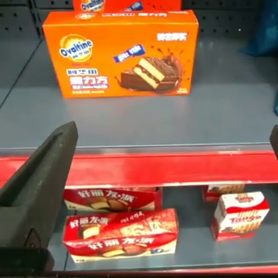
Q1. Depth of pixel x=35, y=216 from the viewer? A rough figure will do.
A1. 8 centimetres

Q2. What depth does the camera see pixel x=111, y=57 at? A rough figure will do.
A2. 32 centimetres

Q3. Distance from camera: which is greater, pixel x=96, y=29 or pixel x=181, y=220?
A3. pixel x=181, y=220

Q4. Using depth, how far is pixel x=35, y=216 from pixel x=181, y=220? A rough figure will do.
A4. 62 centimetres

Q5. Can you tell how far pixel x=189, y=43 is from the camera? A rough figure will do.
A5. 31 centimetres

